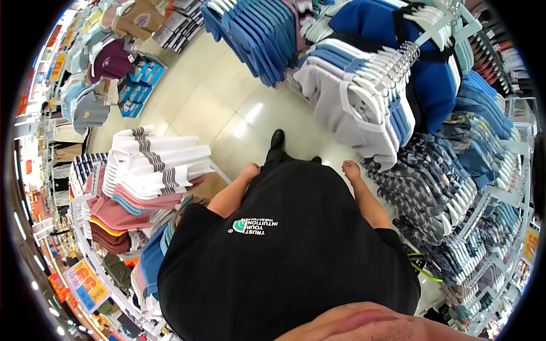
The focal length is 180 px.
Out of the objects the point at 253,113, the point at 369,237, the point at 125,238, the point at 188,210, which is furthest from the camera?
the point at 253,113

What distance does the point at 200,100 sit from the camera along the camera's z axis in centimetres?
156.7

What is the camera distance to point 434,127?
0.420 m

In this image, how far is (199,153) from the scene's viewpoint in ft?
4.236

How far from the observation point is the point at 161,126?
175.4 centimetres

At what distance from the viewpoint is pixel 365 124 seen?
44.5 centimetres

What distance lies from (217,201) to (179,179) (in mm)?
510

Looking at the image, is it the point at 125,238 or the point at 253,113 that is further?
the point at 253,113

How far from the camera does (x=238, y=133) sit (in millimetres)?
1551

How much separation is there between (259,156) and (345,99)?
1154mm

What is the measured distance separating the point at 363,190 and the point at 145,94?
8.339 ft

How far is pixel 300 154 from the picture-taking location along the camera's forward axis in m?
1.544

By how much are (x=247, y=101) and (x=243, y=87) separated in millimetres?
148

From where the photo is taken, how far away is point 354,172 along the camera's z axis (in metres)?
0.676

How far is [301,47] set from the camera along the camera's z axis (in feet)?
2.070

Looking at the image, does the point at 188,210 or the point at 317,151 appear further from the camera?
the point at 317,151

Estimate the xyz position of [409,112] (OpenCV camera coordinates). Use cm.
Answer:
(42.0, -20.7, 41.2)

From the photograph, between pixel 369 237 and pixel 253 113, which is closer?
pixel 369 237

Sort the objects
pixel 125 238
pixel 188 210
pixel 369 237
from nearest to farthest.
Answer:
1. pixel 369 237
2. pixel 188 210
3. pixel 125 238

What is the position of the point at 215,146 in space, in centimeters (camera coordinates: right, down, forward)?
(-60.7, -30.3, 161.7)

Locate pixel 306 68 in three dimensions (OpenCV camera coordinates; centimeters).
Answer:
(9.5, -36.6, 49.9)

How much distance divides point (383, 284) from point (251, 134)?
151.0 centimetres

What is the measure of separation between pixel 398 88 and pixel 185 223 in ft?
2.079
